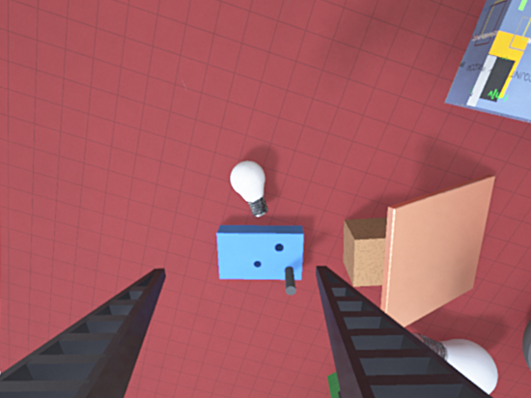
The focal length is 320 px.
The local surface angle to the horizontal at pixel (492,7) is 90°.
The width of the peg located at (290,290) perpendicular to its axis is 0.008 meters.
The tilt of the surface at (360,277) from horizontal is 0°.
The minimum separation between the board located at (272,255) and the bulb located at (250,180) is 0.014 meters.
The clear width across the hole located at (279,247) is 0.008 meters.
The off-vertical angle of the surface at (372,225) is 0°.
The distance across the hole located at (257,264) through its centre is 0.007 meters.
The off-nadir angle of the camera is 19°.
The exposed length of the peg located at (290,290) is 0.029 meters.
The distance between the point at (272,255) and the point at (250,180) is 0.070 meters.
